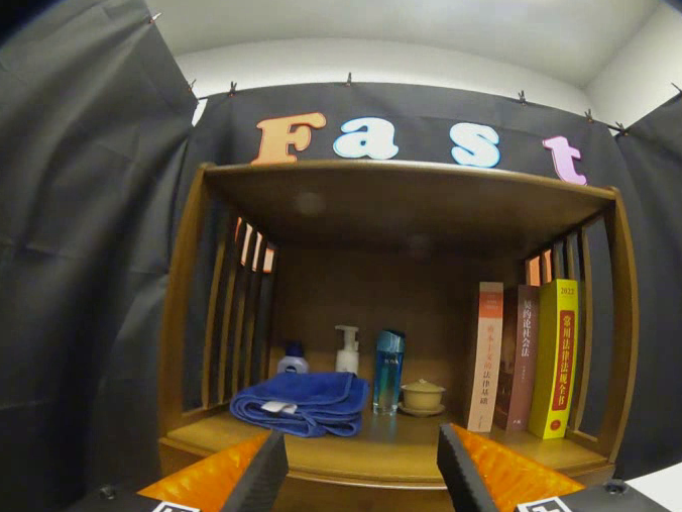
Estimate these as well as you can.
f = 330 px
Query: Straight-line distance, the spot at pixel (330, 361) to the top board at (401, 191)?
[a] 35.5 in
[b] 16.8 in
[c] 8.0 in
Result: b
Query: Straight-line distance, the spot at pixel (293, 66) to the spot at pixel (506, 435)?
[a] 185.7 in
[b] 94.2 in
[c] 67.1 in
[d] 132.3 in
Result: b
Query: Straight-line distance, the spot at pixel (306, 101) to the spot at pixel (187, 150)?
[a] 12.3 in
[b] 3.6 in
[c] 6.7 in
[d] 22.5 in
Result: d
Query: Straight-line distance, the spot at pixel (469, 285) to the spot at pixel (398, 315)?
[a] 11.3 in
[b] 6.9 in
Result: b
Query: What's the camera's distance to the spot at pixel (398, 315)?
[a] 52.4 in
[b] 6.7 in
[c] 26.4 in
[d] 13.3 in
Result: c
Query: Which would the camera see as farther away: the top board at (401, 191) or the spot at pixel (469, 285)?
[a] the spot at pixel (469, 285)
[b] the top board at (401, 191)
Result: a
